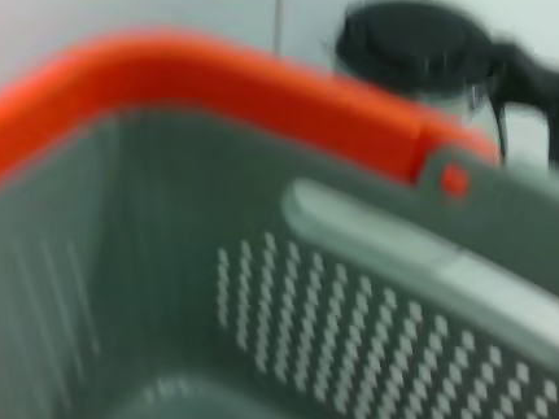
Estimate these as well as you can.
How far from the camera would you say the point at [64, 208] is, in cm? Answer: It's 28.4 centimetres away.
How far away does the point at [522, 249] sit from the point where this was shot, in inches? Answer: Around 9.7 inches.
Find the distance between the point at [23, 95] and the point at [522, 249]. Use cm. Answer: About 16.2 centimetres.
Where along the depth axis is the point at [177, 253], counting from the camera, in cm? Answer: 33.0 centimetres, roughly.
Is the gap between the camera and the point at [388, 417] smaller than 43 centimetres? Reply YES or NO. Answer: YES.
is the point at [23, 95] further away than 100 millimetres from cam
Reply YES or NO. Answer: YES.
